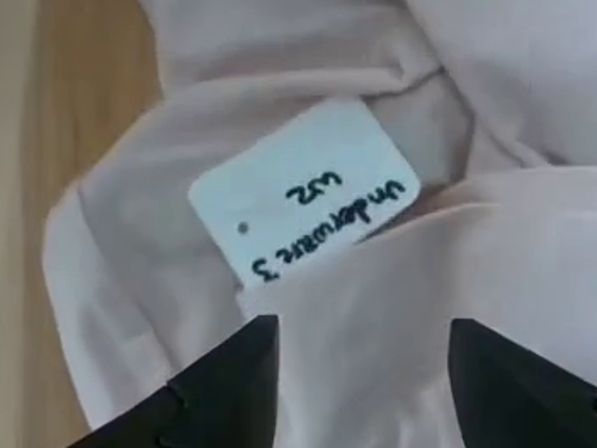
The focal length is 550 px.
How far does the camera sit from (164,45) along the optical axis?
0.16 metres

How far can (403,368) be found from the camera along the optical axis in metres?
0.13

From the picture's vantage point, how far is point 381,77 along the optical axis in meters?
0.15

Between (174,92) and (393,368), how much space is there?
0.09 meters

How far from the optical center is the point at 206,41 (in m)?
0.15

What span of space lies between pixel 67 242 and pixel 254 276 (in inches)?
1.93

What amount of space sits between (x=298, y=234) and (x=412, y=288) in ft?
0.10

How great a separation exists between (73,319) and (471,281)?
0.10 m

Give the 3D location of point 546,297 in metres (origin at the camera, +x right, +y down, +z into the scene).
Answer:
(0.058, 0.017, 0.126)

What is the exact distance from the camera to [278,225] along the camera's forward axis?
135 mm

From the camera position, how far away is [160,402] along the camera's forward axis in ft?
0.23

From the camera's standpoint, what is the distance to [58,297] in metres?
0.14

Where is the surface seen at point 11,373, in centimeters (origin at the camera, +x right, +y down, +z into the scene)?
(-8.2, 4.3, 15.6)

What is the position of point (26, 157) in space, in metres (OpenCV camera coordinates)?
(-0.077, -0.019, 0.158)

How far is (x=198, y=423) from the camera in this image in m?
0.06

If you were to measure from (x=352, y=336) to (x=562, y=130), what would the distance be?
0.07m

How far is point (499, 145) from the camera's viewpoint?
142mm

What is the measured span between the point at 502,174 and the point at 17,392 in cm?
14.5
